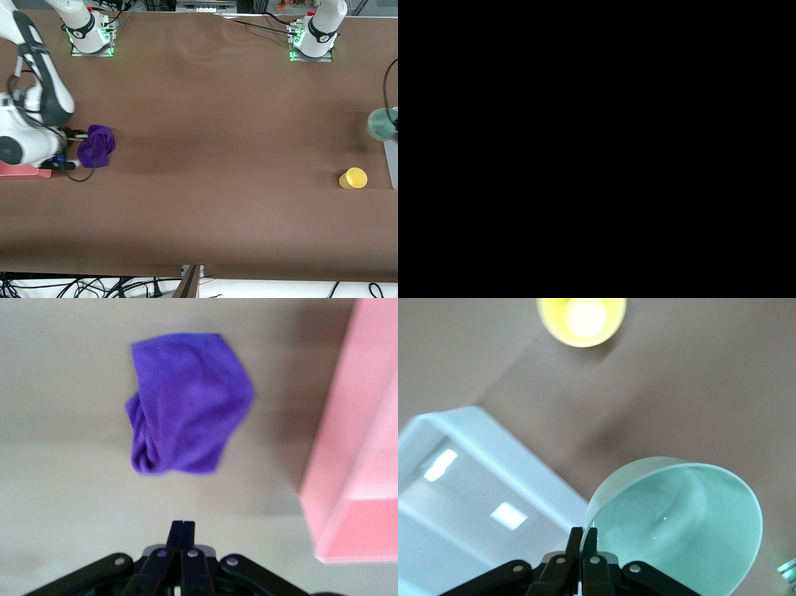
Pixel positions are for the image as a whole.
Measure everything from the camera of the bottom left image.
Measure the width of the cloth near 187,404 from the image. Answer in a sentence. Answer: The cloth near 187,404 is approximately 0.147 meters in width.
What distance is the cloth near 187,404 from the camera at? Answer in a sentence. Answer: The distance from the camera to the cloth near 187,404 comes out to 0.270 meters.
